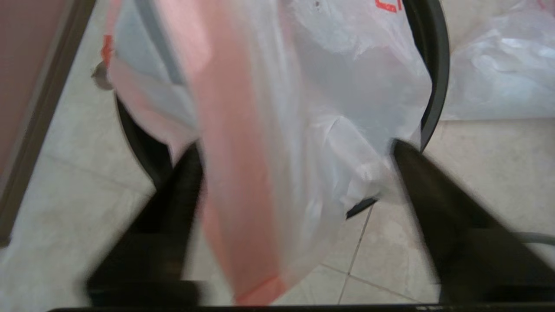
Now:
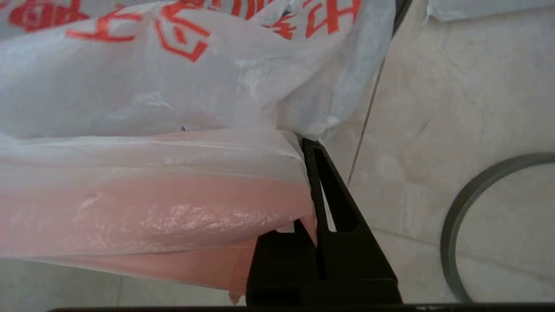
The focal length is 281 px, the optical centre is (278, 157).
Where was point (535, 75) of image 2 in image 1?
[513, 168]
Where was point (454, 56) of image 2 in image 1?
[449, 147]
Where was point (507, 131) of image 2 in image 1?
[493, 212]
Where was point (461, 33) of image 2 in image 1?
[454, 129]
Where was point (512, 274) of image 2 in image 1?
out of view
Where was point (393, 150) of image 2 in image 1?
[398, 218]
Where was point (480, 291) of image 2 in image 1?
out of view
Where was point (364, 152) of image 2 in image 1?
[374, 217]
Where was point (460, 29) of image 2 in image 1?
[454, 126]
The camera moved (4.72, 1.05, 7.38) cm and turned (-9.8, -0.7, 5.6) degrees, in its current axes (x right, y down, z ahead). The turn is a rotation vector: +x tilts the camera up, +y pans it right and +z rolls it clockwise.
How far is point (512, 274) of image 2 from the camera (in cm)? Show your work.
Same point in image 1: out of view, so can't triangulate
Depth ≈ 36.4 cm
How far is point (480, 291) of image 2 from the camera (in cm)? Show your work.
Same point in image 1: out of view, so can't triangulate
Depth ≈ 37.1 cm
